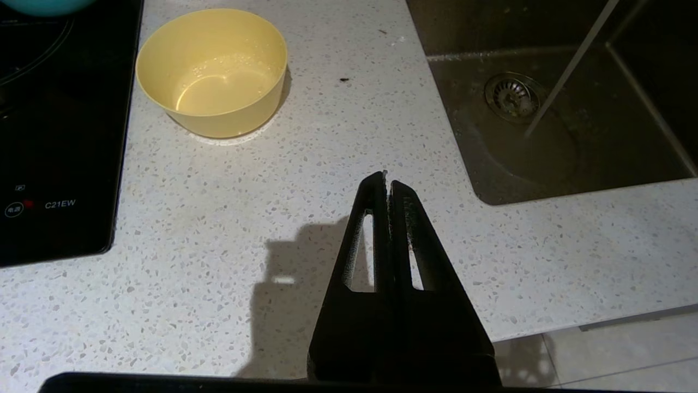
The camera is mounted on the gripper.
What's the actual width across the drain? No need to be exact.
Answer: ~100 mm.
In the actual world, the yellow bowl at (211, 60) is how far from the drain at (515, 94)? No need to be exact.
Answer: ~521 mm.
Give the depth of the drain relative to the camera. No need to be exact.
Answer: ~639 mm.
